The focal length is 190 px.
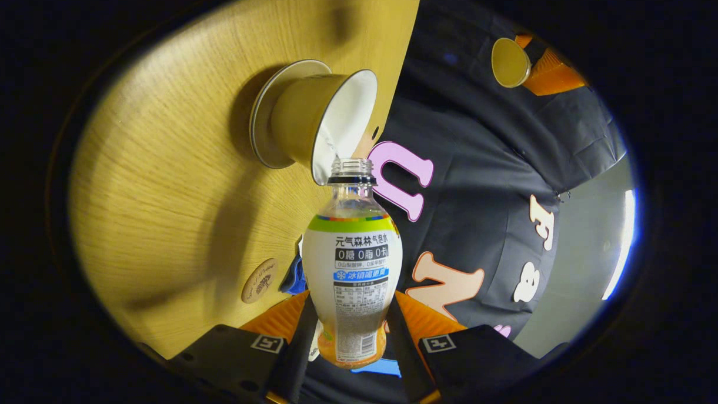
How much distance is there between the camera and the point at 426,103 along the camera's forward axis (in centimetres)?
76.6

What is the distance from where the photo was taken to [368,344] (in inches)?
3.93

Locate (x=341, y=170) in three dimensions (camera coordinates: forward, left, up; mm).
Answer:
(106, 10, 20)

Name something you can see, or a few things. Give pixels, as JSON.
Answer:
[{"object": "gold teacup", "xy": [306, 118]}, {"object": "round coaster", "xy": [259, 280]}, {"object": "water bottle", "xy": [351, 262]}]

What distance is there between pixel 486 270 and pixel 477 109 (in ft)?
2.833

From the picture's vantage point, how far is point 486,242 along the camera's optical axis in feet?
2.298

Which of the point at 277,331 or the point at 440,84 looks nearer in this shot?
the point at 277,331

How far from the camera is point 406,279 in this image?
2.127 feet

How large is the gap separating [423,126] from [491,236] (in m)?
0.685

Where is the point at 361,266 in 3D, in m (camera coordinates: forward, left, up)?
(0.084, -0.002, -0.035)

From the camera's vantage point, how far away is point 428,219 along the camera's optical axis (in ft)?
2.460

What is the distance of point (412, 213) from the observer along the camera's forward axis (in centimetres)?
75.3

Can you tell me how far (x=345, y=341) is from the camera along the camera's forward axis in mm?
96

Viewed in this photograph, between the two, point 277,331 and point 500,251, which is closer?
point 277,331

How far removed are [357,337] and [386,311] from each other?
0.030m

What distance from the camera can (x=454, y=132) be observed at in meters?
0.805

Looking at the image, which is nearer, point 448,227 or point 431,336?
point 431,336

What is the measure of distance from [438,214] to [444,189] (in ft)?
0.483
